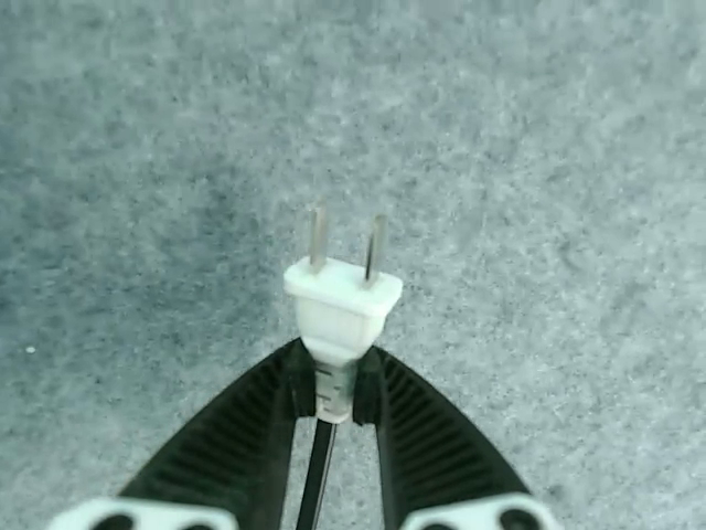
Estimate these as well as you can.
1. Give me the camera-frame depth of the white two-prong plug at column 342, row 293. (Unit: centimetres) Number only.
10.2
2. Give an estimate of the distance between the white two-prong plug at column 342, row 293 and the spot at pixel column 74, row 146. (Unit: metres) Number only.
0.093
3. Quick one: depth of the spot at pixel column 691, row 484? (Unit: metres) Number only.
0.186
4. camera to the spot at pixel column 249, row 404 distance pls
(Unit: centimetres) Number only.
10.0
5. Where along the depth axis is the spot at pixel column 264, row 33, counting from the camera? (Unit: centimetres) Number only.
14.1
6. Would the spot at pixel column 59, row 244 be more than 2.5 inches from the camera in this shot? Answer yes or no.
yes
